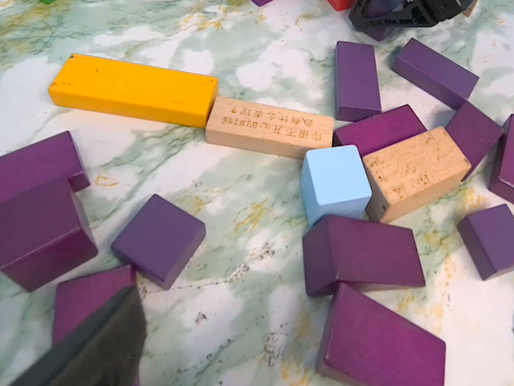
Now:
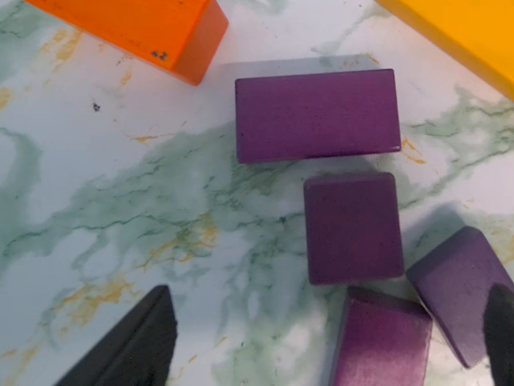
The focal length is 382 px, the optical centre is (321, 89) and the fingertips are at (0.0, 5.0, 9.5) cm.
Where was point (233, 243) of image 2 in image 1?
out of view
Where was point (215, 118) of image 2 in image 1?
out of view
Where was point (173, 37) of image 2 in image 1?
out of view
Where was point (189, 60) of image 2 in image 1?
out of view
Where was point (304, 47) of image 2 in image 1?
out of view
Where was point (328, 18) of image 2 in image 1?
[18, 128]
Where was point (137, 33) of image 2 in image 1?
out of view
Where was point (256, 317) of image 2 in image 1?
out of view
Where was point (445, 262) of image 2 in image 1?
[135, 225]
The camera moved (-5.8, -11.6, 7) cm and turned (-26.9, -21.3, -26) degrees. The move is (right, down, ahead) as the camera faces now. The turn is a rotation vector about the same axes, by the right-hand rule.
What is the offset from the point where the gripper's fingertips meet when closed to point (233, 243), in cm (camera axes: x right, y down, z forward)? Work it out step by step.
Same point in image 1: out of view, so can't triangulate
Estimated depth ≈ 14.4 cm
Right of the camera ≈ -3.4 cm
Down from the camera ≈ 5.5 cm
From the fingertips = (right, down, depth) - fingertips = (-3.4, 5.5, 14.4) - (0.0, 5.0, 9.5) = (-3.4, 0.5, 4.9) cm
Between the fingers? no
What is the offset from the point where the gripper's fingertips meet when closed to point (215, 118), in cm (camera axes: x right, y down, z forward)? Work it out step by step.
Same point in image 1: out of view, so can't triangulate
Estimated depth ≈ 15.2 cm
Right of the camera = (x - centre x) · depth / focal length = (215 - 321) · 15.2 / 382 = -4.2 cm
Down from the camera = (y - centre y) · depth / focal length = (118 - 89) · 15.2 / 382 = 1.2 cm
From the fingertips = (right, down, depth) - fingertips = (-4.2, 1.2, 15.2) - (0.0, 5.0, 9.5) = (-4.2, -3.8, 5.7) cm
Between the fingers? no
